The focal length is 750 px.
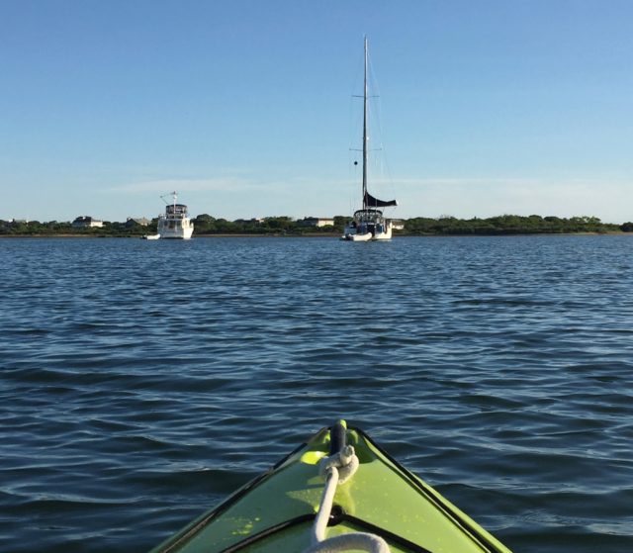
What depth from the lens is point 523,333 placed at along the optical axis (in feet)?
45.6

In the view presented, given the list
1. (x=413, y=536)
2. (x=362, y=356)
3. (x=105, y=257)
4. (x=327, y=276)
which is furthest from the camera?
(x=105, y=257)

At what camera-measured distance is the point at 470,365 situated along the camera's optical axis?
10734 millimetres

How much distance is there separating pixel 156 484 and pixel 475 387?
4.59m

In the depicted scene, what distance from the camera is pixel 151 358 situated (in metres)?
11.5

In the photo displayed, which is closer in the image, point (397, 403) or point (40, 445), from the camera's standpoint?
point (40, 445)

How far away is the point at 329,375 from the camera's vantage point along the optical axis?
10156mm

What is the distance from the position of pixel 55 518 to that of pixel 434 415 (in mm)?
4010

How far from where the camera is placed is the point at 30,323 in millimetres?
15859

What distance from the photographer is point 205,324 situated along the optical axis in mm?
15414

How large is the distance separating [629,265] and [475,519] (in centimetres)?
3786

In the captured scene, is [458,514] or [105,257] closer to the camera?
[458,514]

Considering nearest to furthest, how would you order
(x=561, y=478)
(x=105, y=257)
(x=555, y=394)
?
(x=561, y=478) < (x=555, y=394) < (x=105, y=257)

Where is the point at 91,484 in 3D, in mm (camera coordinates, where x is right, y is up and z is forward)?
(-1768, -1632, 5930)

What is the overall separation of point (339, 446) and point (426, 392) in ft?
17.2

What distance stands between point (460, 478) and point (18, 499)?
11.1 feet

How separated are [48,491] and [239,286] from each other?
20.2 m

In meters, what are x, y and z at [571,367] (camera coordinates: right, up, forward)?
(3.55, -1.27, 10.51)

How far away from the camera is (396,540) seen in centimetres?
320

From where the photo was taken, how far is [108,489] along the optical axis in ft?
19.1

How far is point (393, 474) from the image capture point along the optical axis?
12.7ft

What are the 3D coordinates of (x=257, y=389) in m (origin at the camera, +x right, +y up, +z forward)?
(-0.72, -1.38, 9.22)

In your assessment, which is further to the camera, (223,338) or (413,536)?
(223,338)
